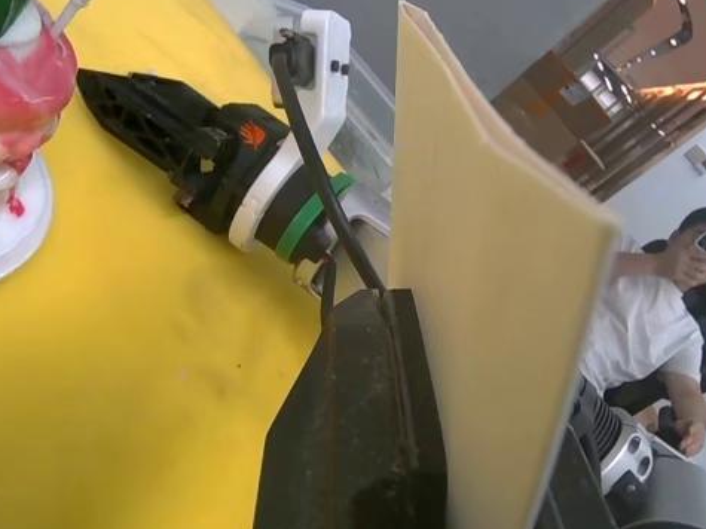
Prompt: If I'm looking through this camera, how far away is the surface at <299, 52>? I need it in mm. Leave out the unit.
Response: 247

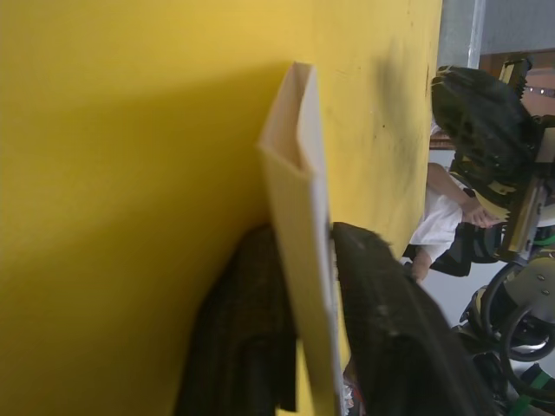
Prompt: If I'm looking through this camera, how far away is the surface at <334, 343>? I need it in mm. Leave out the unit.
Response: 73

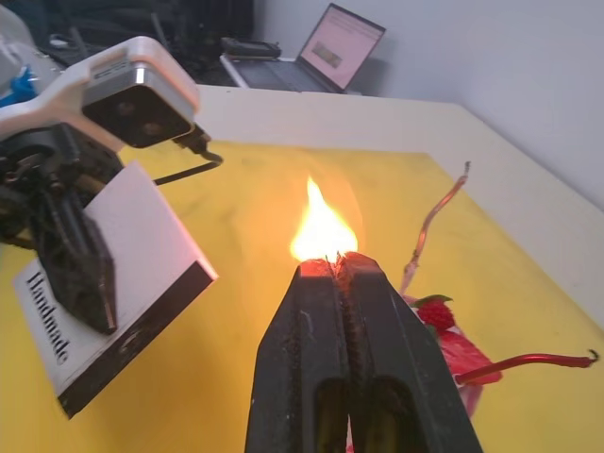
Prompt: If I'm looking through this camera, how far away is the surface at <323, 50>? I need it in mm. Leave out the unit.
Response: 1185

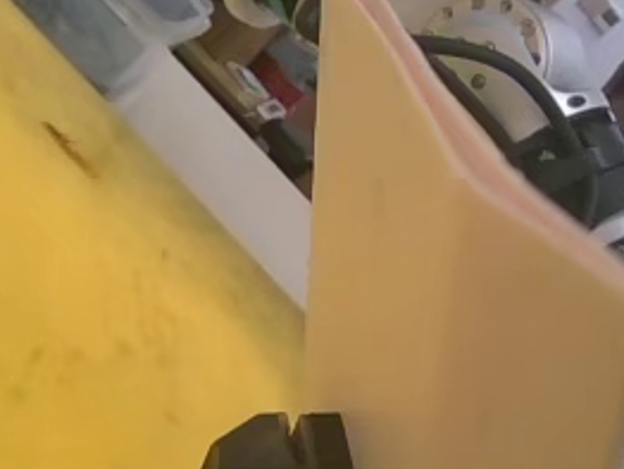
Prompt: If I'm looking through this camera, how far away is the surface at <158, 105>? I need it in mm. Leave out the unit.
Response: 554

